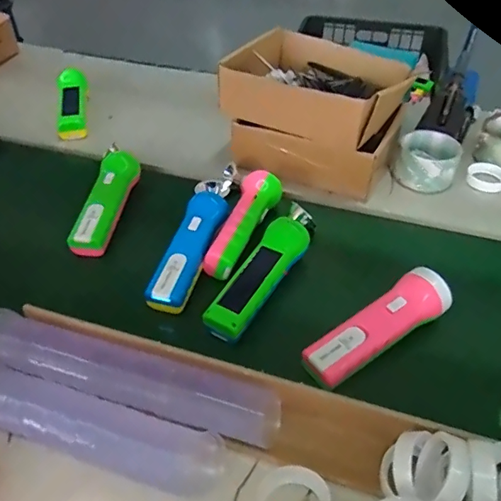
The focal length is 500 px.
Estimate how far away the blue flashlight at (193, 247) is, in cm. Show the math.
Edge pixels: (230, 163), (159, 310)
Physical size ≈ 19.5 cm
Size in pixels = sqrt((230 - 159)^2 + (310 - 163)^2) = 163 px
Distance from the camera = focal length * physical size / size in pixels = 500 * 19.5 / 163 = 59.8 cm
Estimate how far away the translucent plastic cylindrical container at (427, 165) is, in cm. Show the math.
Edge pixels: (394, 161), (460, 161)
Physical size ≈ 9.2 cm
Size in pixels = 460 - 394 = 66 px
Distance from the camera = focal length * physical size / size in pixels = 500 * 9.2 / 66 = 69.7 cm
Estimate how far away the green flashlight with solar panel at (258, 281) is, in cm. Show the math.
Edge pixels: (307, 212), (213, 335)
Physical size ≈ 17.2 cm
Size in pixels = sqrt((307 - 213)^2 + (335 - 212)^2) = 155 px
Distance from the camera = focal length * physical size / size in pixels = 500 * 17.2 / 155 = 55.5 cm
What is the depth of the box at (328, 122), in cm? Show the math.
Edge pixels: (217, 82), (398, 136)
Physical size ≈ 26.9 cm
Size in pixels = sqrt((398 - 217)^2 + (136 - 82)^2) = 189 px
Distance from the camera = focal length * physical size / size in pixels = 500 * 26.9 / 189 = 71.2 cm
